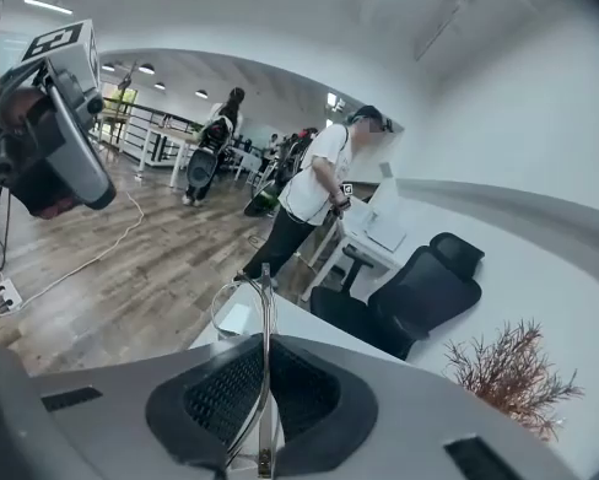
the spot at pixel (242, 228) depth value (meters) = 2.34
nearer of the spot at pixel (320, 113) and the spot at pixel (108, 276) = spot at pixel (108, 276)
3D distance between the spot at pixel (219, 221) and the spot at pixel (109, 139) (meters) = 3.40
the spot at pixel (295, 224) distance from viewpoint (meters) = 1.18
est. distance the spot at pixel (295, 224) to the spot at pixel (242, 228) (meters) = 1.36
distance from the spot at pixel (108, 276) to the spot at pixel (131, 152) (meters) = 3.20
the spot at pixel (109, 139) range from camera (meters) = 2.37
depth at the spot at pixel (131, 152) (meters) = 2.48
